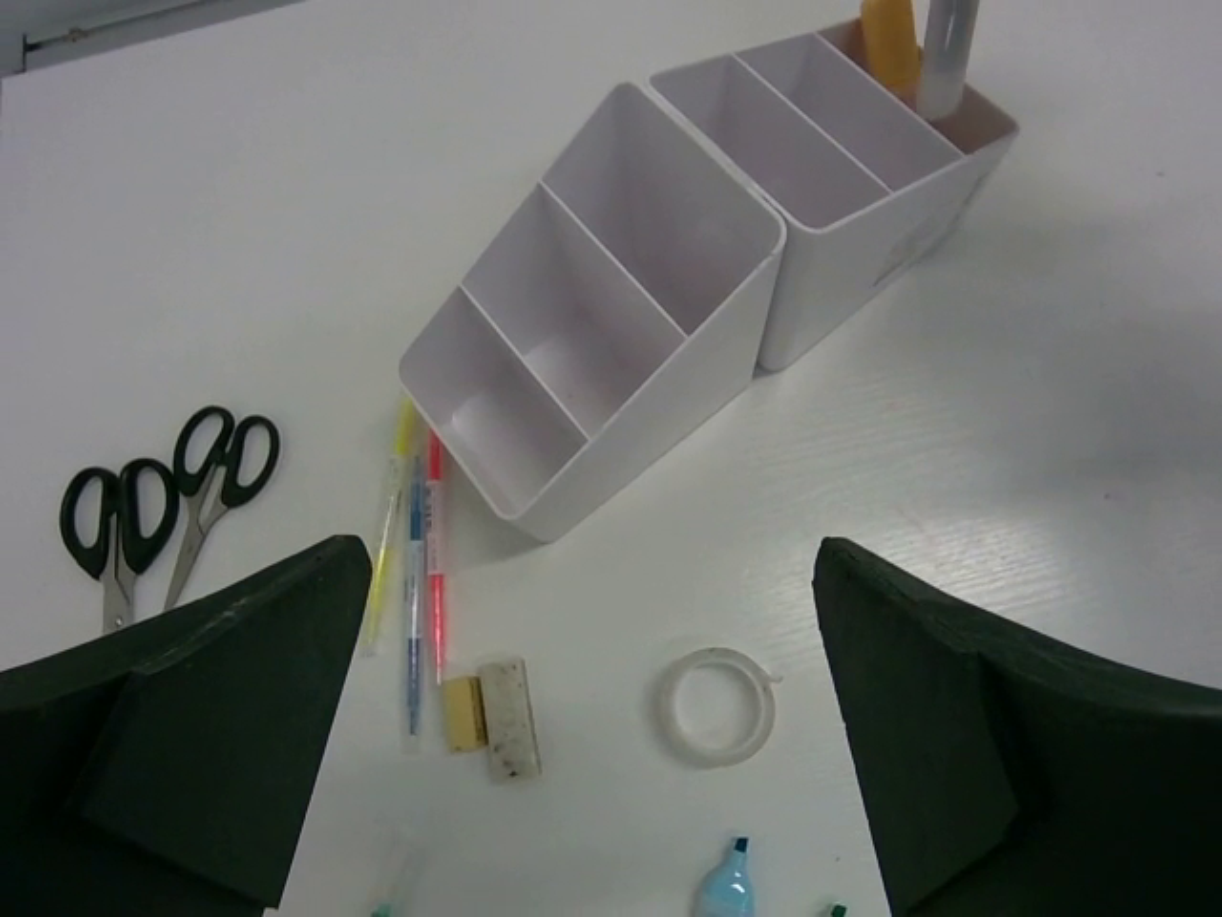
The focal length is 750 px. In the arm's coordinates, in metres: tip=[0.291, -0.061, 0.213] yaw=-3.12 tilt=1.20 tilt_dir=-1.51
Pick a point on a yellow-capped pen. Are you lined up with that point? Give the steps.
Yellow-capped pen: pixel (396, 476)
Going straight down, the gripper lands at: (653, 643)
Error right in the image: about -0.131 m
Error up in the image: about 0.086 m
Image right, in the arm's axes = (cos(yaw), sin(yaw)) = (cos(-3.12), sin(-3.12)) = (-1.000, -0.022)
Image up, in the arm's axes = (-sin(yaw), cos(yaw)) = (0.022, -1.000)
Move = error right * image right + error up * image up = -0.131 * (-1.000, -0.022) + 0.086 * (0.022, -1.000) = (0.133, -0.083) m
Goal = tip + move = (0.291, -0.061) + (0.133, -0.083) = (0.424, -0.144) m
Length of the move = sqrt(0.133^2 + (-0.083)^2) = 0.157 m
Lined up (within 0.02 m)? 0.157 >= 0.02, so no
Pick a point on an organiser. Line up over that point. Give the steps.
Organiser: pixel (739, 199)
Going straight down, the gripper lands at: (653, 643)
Error right in the image: about 0.041 m
Error up in the image: about 0.143 m
Image right, in the arm's axes = (cos(yaw), sin(yaw)) = (cos(-3.12), sin(-3.12)) = (-1.000, -0.022)
Image up, in the arm's axes = (-sin(yaw), cos(yaw)) = (0.022, -1.000)
Move = error right * image right + error up * image up = 0.041 * (-1.000, -0.022) + 0.143 * (0.022, -1.000) = (-0.038, -0.144) m
Goal = tip + move = (0.291, -0.061) + (-0.038, -0.144) = (0.253, -0.205) m
Length of the move = sqrt((-0.038)^2 + (-0.144)^2) = 0.149 m
Lined up before moving (within 0.02 m)? 0.149 >= 0.02, so no
